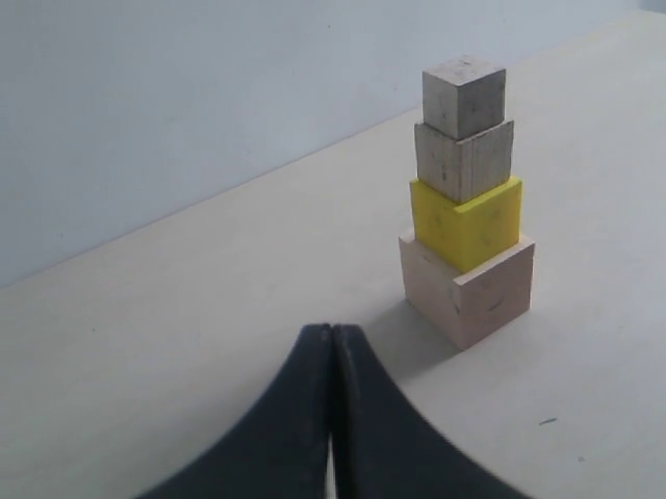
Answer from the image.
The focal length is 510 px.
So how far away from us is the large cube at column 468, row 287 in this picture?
364 millimeters

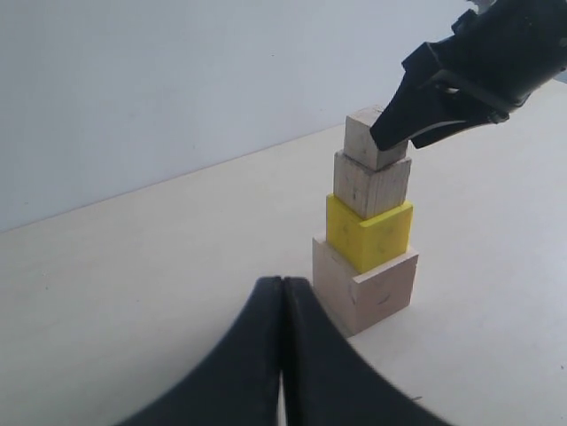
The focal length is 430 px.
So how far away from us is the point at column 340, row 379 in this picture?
71 millimeters

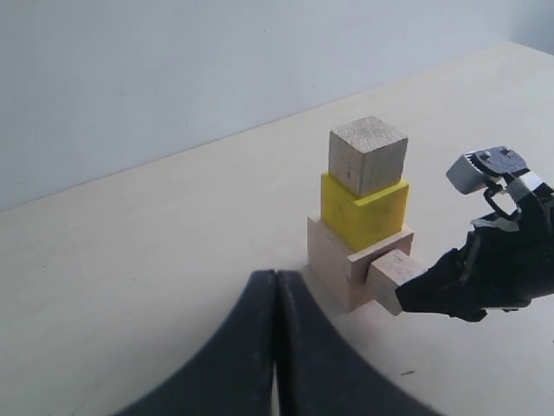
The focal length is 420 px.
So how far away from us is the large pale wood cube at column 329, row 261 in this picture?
416 millimeters

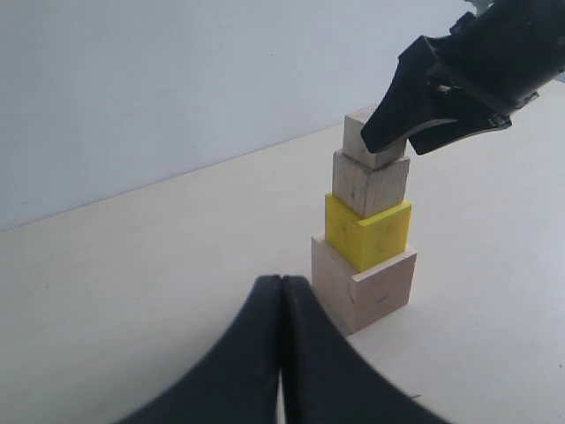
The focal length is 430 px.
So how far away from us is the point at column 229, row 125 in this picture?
664 millimeters

